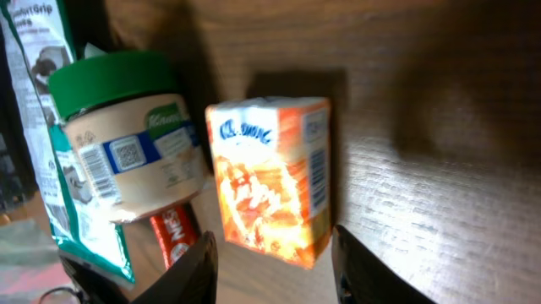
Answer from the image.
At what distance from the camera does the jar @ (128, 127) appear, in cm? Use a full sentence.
The jar @ (128, 127) has a depth from the camera of 13.3 cm.
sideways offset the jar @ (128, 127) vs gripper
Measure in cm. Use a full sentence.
Seen from the wrist camera, the jar @ (128, 127) is offset from the fingertips by 6.8 cm to the left.
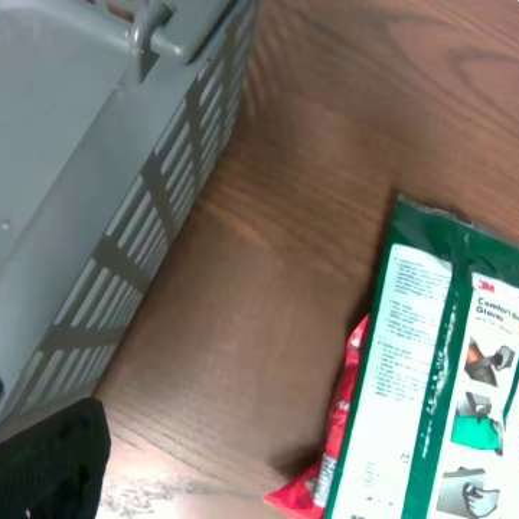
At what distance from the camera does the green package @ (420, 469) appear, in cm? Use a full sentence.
The green package @ (420, 469) has a depth from the camera of 33.0 cm.
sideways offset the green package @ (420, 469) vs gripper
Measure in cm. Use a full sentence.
Seen from the wrist camera, the green package @ (420, 469) is offset from the fingertips by 7.6 cm to the right.
